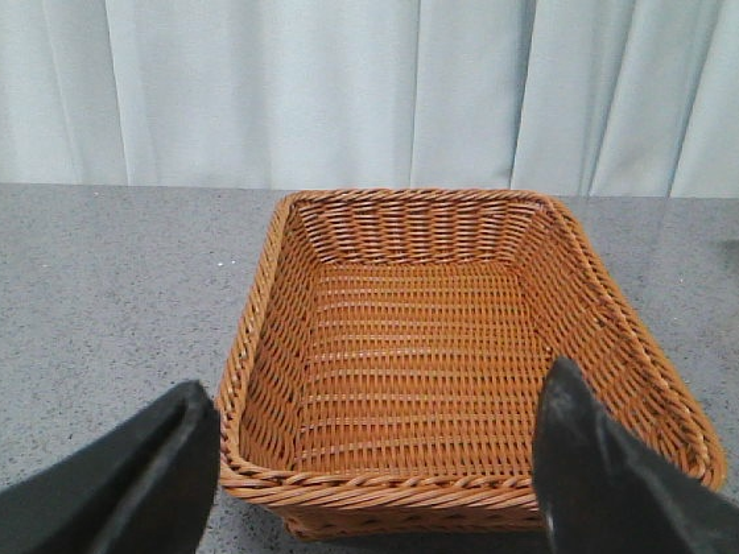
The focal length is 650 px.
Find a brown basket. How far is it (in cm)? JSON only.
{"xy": [469, 490], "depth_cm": 27.9}
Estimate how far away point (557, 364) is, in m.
0.11
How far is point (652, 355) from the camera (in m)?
0.37
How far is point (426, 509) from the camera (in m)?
0.28
